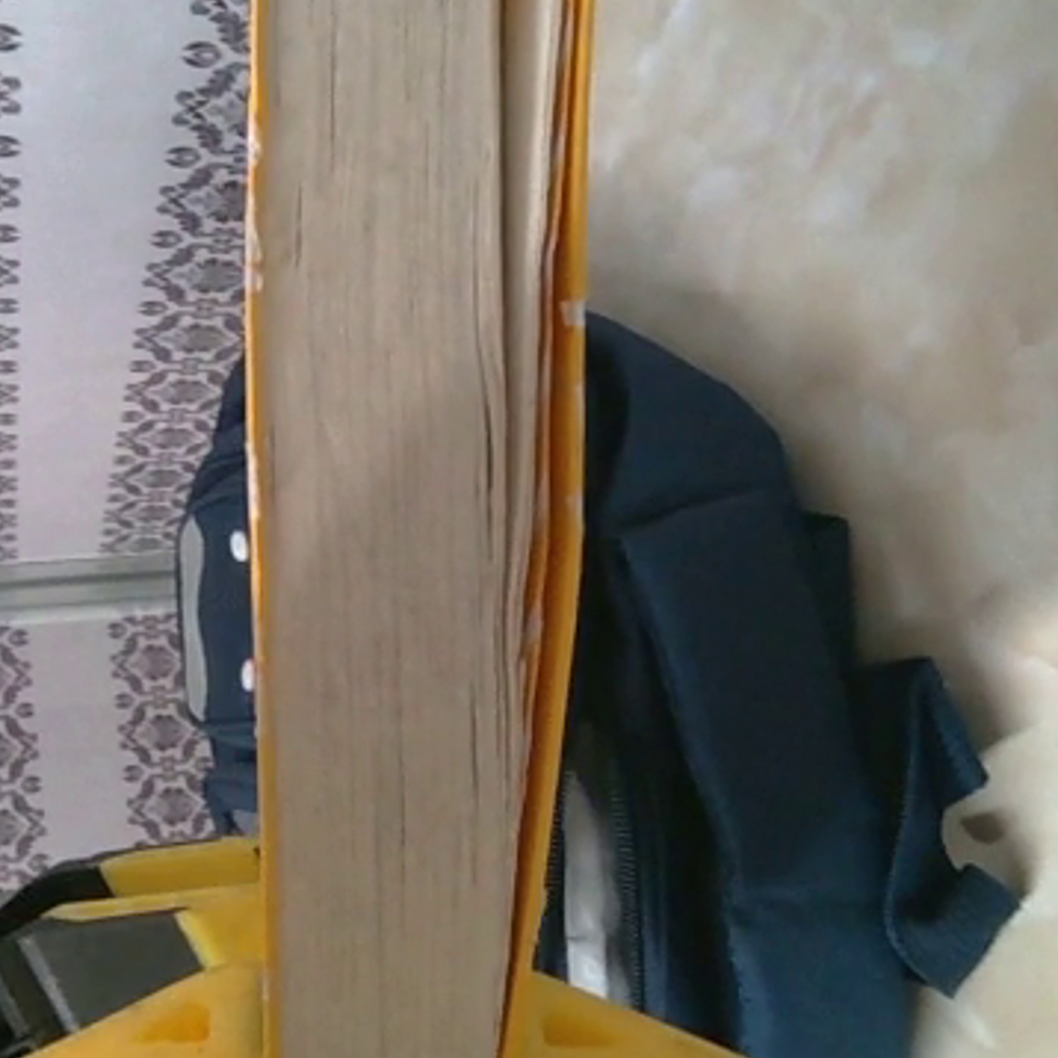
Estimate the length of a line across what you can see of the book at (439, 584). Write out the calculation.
Real size ≈ 1.7 cm
Edge pixels: (256, 579), (575, 588)
Size in pixels = √((575 - 256)² + (588 - 579)²) = 319 px
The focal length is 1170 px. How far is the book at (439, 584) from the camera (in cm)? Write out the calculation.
Depth = focal length · real size / size in pixels = 1170 · 1.7 / 319 = 6.2 cm
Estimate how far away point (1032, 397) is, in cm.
22.6
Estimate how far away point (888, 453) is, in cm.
26.4
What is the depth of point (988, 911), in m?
0.235
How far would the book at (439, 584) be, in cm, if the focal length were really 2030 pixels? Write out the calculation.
Depth = focal length · real size / size in pixels = 2030 · 1.7 / 319 = 10.8 cm
